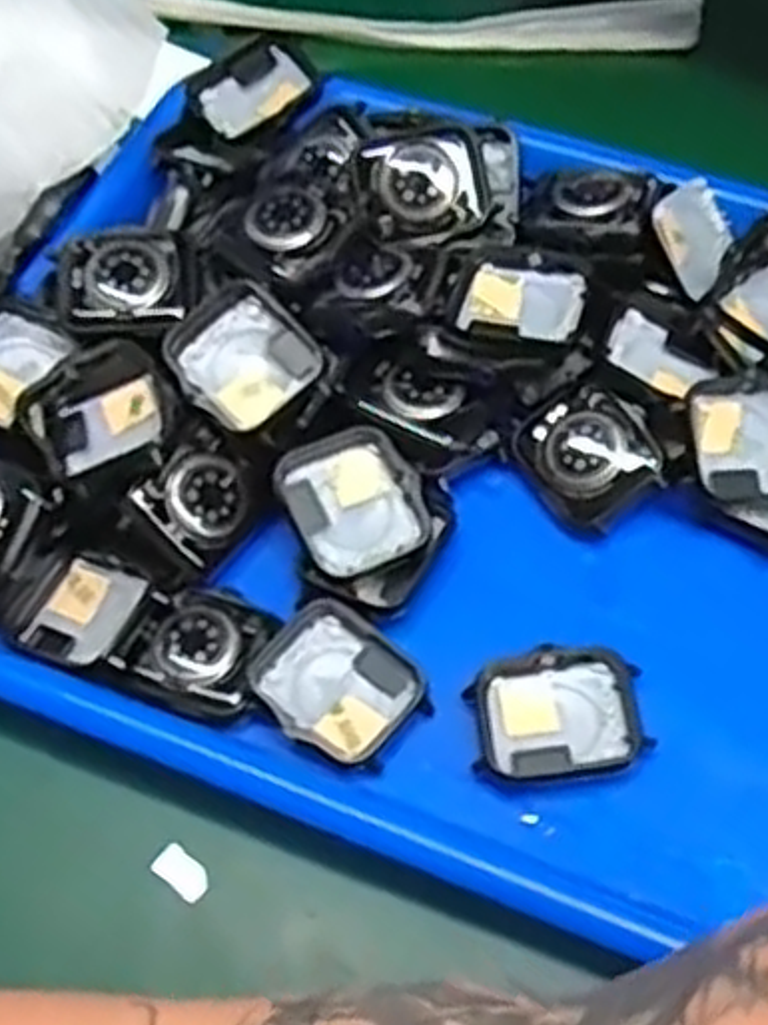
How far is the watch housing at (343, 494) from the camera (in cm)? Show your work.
Endpoints: (326, 437), (384, 569)
Actual size ≈ 4.3 cm
Size in the image = √((384 - 326)² + (569 - 437)²) = 144 px
Focal length ≈ 1260 px
Distance from the camera = focal length · actual size / size in the image = 1260 · 4.3 / 144 = 37.6 cm
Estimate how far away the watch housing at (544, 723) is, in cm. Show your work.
Endpoints: (464, 698), (637, 698)
Actual size ≈ 4.8 cm
Size in the image = 637 - 464 = 173 px
Distance from the camera = focal length · actual size / size in the image = 1260 · 4.8 / 173 = 35.0 cm
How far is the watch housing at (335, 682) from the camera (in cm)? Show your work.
Endpoints: (275, 634), (390, 740)
Actual size ≈ 4.4 cm
Size in the image = √((390 - 275)² + (740 - 634)²) = 156 px
Distance from the camera = focal length · actual size / size in the image = 1260 · 4.4 / 156 = 35.5 cm
